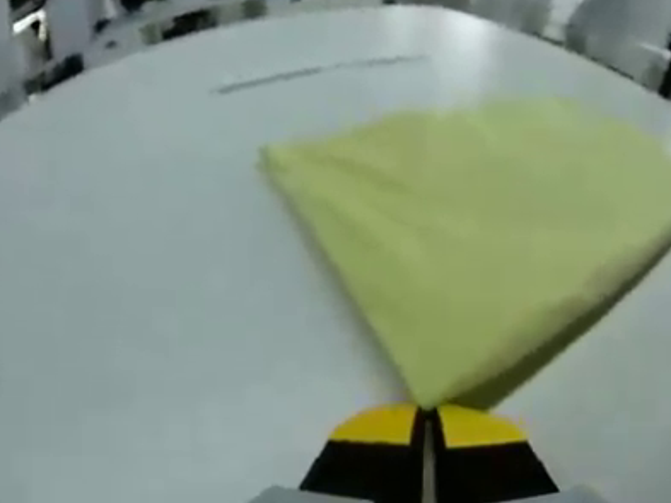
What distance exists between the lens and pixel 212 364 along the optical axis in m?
0.146

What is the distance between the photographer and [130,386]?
0.139 meters

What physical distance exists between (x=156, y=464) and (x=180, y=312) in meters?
0.075

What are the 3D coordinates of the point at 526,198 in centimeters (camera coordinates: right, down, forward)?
(11.7, -3.4, 20.0)

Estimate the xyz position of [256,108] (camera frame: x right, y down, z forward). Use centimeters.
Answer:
(-8.3, -13.9, 33.7)

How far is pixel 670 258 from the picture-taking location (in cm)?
16.0

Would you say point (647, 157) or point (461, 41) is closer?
point (647, 157)

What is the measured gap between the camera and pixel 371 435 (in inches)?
3.55

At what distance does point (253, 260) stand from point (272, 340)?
0.167 feet

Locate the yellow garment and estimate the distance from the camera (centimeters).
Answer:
(487, 234), 17.7 centimeters

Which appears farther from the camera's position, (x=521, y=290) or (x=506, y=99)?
(x=506, y=99)

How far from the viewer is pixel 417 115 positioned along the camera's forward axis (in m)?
0.291

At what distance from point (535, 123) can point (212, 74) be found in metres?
0.420

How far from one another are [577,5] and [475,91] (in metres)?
4.311

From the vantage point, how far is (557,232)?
175 millimetres

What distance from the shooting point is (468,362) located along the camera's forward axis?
0.126m

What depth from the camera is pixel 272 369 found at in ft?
0.469

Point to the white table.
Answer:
[86, 297]

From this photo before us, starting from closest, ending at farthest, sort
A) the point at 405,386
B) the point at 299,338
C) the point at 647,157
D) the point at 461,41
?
the point at 405,386
the point at 299,338
the point at 647,157
the point at 461,41
